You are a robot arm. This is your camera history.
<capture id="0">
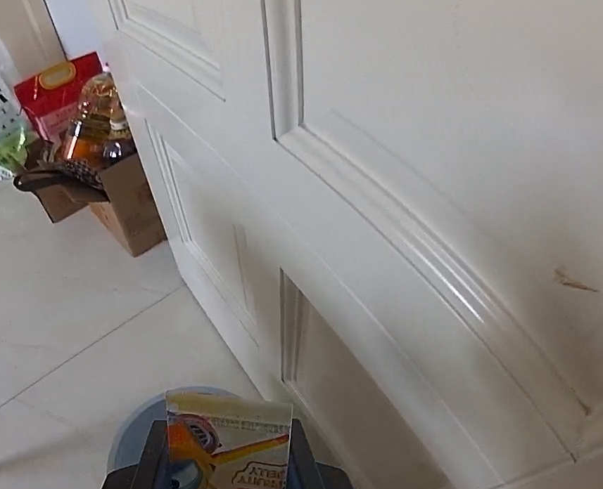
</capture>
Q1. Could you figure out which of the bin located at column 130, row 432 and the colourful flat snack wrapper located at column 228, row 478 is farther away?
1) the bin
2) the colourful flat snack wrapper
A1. 1)

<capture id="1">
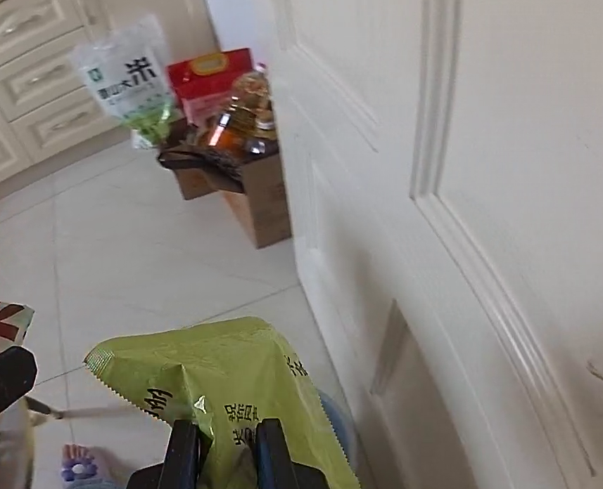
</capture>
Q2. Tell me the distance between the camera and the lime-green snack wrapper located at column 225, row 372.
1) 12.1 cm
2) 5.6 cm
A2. 1)

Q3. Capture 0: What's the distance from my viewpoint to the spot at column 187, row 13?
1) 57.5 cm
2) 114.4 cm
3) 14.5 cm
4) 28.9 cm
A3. 4)

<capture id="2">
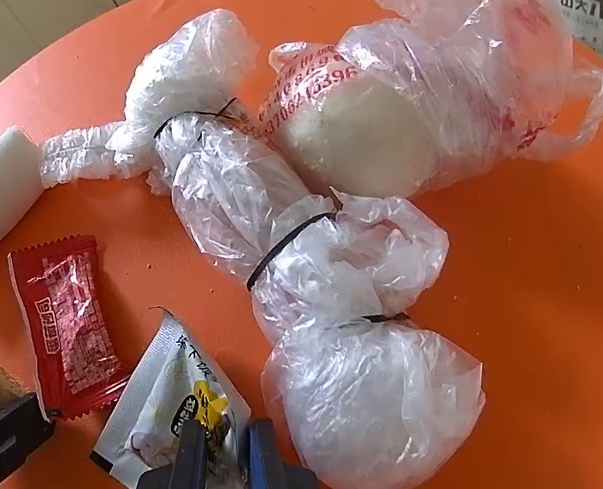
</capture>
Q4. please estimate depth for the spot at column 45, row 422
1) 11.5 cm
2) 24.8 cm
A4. 1)

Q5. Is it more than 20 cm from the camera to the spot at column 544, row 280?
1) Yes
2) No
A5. 2)

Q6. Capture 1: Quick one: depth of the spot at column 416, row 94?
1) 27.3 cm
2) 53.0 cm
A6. 1)

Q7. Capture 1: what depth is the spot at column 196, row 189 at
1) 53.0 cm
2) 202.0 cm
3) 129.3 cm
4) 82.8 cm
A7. 3)

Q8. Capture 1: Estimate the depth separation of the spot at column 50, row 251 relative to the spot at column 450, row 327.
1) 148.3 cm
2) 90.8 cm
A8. 2)

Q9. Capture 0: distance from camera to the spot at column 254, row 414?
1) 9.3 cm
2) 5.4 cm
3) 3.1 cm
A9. 1)

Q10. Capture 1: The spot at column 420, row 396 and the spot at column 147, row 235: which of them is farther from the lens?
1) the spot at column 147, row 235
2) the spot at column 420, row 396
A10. 1)

